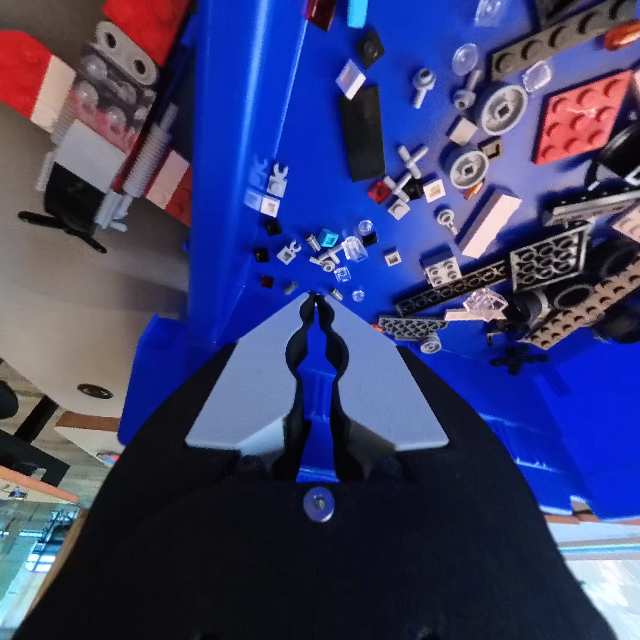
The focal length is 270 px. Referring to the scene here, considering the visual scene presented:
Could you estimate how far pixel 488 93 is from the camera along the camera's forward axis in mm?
100

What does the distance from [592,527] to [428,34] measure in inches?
91.82

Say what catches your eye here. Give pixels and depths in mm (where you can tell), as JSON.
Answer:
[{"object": "teal brick", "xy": [328, 239], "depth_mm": 150}, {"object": "red plate", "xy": [585, 114], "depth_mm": 104}, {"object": "long black plate", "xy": [453, 287], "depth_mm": 166}, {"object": "black tile", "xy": [363, 133], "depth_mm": 113}, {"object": "clear brick", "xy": [355, 248]}]

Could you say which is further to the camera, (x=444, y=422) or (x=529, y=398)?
(x=529, y=398)

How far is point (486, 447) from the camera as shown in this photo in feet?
0.215

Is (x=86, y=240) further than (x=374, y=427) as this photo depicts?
Yes

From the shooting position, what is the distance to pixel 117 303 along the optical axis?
0.667 ft

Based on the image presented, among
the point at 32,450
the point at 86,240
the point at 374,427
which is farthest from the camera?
the point at 32,450

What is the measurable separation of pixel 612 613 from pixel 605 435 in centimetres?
345.5

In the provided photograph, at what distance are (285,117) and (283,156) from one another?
0.57 inches

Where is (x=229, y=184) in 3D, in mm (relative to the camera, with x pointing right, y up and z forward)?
(-30, 44, 88)

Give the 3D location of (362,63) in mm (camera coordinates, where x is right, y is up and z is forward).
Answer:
(16, 95, 100)

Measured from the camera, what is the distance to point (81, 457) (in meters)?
3.097

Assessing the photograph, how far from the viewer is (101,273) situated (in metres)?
0.183

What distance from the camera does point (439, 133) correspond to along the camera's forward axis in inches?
4.46

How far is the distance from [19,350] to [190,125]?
29.3 centimetres

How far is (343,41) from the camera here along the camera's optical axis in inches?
3.79

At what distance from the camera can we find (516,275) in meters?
0.154
